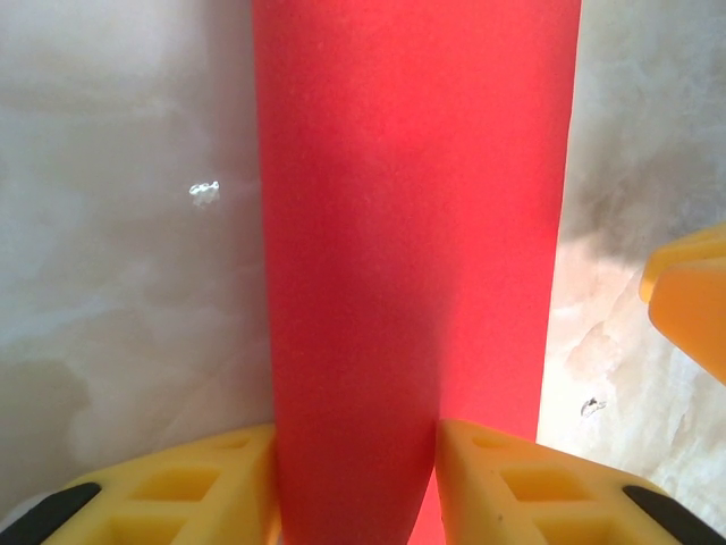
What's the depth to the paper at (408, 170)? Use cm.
7.8 cm

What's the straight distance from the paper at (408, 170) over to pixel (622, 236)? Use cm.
9.6 cm

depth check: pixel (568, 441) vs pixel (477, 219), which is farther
Pixel (568, 441)

